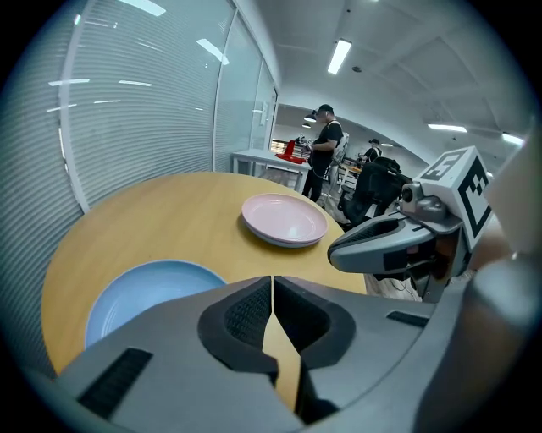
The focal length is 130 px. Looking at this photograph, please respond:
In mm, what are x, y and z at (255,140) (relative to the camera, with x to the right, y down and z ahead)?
(-347, -1552, 2370)

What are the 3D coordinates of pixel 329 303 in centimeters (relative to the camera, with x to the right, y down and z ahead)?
(3.5, 5.4, 6.7)

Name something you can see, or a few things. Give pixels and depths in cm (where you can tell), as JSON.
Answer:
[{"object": "person", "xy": [326, 143], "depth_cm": 156.3}, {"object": "blue plate", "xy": [153, 291]}, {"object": "pink plate", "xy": [284, 220], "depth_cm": 40.3}]

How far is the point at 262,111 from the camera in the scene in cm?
226.5

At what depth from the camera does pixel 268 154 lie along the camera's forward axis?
1.915 m

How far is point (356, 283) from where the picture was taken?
25.1 centimetres

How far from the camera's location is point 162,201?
15.29 inches

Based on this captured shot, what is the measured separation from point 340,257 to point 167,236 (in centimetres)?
37.4

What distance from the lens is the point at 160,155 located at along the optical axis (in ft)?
1.972

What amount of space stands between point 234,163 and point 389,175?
182.6 cm

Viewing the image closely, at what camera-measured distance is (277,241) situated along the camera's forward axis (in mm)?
284

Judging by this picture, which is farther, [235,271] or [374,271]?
[235,271]

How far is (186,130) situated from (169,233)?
899 mm

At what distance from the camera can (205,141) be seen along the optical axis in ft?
3.249

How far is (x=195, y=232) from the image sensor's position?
0.306 m

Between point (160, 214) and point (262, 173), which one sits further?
point (262, 173)

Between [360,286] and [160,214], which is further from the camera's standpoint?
[160,214]

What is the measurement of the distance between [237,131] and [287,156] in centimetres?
78.7
